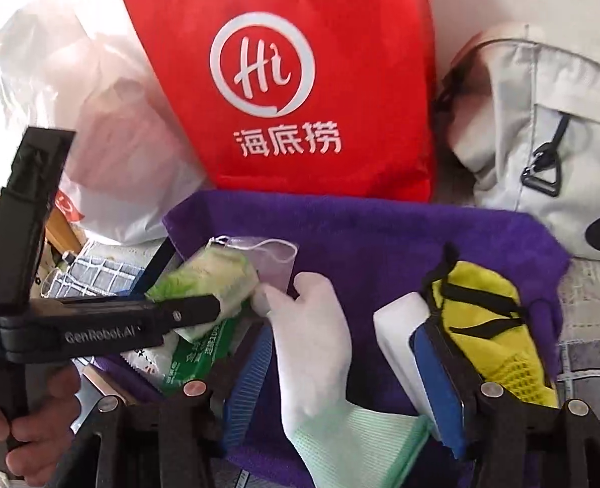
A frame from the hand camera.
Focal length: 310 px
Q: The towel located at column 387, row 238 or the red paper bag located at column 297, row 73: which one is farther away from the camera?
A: towel
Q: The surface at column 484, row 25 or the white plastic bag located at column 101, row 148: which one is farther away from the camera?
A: white plastic bag located at column 101, row 148
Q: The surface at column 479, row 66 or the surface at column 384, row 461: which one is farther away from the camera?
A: surface at column 479, row 66
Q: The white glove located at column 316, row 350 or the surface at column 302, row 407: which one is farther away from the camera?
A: white glove located at column 316, row 350
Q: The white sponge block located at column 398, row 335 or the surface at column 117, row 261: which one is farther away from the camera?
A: surface at column 117, row 261
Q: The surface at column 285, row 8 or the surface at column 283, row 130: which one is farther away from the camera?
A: surface at column 283, row 130
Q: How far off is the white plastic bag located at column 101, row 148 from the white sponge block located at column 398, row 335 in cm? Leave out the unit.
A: 30.7
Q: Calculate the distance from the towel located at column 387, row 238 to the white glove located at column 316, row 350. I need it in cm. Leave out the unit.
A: 11.9
